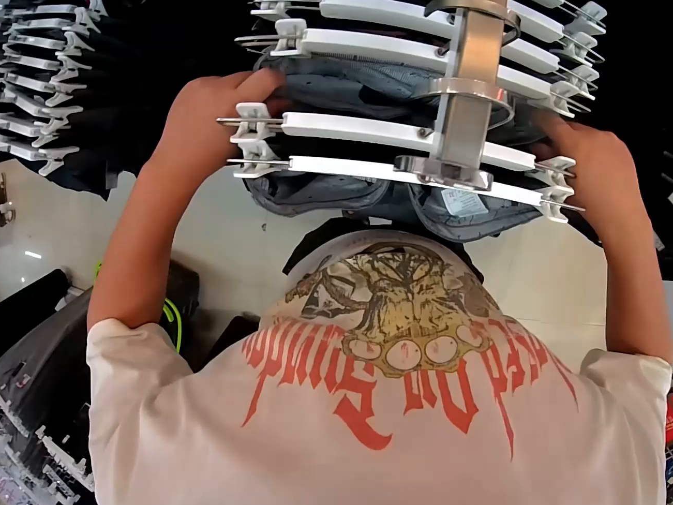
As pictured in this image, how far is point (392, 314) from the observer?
0.274 metres

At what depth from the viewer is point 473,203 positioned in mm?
363

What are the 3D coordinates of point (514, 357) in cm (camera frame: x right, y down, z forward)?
(13.8, 8.2, 21.0)

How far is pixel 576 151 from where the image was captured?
0.205 m

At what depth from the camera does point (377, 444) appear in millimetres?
147

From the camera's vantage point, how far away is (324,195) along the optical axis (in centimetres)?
39.6

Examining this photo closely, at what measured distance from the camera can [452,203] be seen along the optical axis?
0.383 meters

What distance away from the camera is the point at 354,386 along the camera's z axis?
0.192m

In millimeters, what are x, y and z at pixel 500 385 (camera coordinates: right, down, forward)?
(111, 93, 183)

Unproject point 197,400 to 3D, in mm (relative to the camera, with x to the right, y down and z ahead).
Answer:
(-107, 107, 200)

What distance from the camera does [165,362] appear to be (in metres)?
0.264

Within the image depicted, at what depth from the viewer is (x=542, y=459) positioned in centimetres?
12.7
